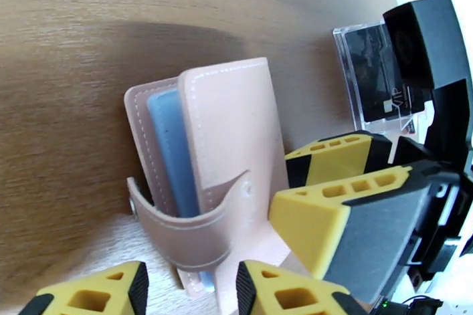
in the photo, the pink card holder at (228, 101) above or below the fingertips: above
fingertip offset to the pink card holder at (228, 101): right by 0.01 metres; up by 0.05 metres; forward by 0.04 metres
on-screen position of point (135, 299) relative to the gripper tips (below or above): below
